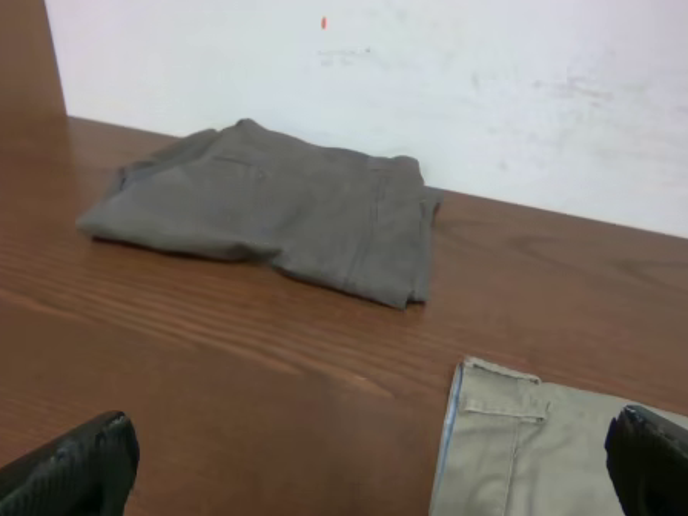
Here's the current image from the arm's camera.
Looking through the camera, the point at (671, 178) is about 20.6 in away.
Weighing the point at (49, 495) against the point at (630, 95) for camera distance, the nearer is the point at (49, 495).
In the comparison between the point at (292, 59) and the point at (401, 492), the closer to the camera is the point at (401, 492).
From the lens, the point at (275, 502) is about 10.1 in away.
